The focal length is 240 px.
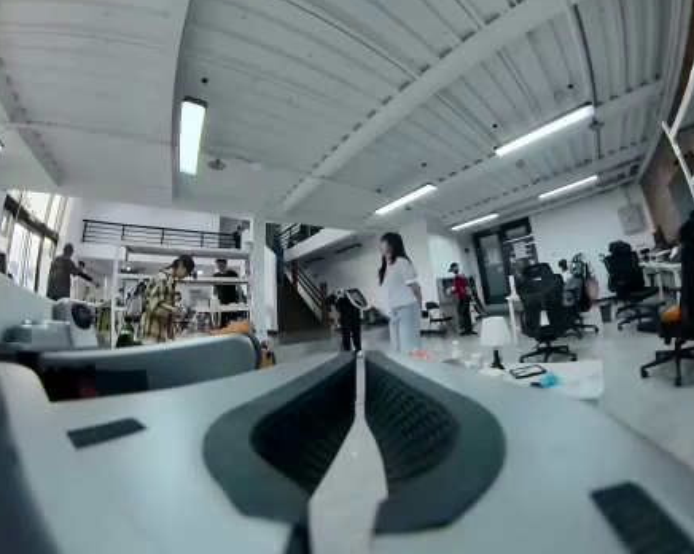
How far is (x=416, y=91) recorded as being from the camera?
1.751 meters

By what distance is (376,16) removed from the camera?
43.82 inches

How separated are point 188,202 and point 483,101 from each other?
4.695 metres

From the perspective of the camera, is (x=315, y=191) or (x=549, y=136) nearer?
(x=549, y=136)

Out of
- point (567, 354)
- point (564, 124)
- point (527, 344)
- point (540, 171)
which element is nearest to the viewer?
point (564, 124)

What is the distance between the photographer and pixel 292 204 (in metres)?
4.129

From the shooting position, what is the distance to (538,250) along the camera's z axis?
4932mm

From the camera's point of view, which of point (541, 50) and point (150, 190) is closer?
point (541, 50)

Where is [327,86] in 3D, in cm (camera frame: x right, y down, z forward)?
(-20.5, -176.7, 181.1)

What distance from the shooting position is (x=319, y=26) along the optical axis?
118.2cm

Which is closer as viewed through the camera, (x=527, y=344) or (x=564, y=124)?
(x=564, y=124)

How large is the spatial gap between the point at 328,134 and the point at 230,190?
2.199m

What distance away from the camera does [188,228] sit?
8.207 meters

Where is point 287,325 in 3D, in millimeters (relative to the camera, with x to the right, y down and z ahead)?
(-1588, 1320, 6408)

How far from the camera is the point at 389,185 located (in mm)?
4017

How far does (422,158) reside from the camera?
3.177 metres

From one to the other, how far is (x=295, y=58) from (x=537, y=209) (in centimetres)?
602.1

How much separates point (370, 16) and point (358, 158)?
1999 millimetres

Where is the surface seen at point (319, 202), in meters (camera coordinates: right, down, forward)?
(-0.561, -1.452, 4.562)

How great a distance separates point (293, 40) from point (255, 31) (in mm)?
307

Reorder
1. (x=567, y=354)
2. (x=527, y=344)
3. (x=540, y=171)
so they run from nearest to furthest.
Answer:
(x=567, y=354)
(x=527, y=344)
(x=540, y=171)

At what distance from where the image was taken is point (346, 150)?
2688mm

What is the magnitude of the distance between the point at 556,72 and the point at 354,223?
4.697 meters
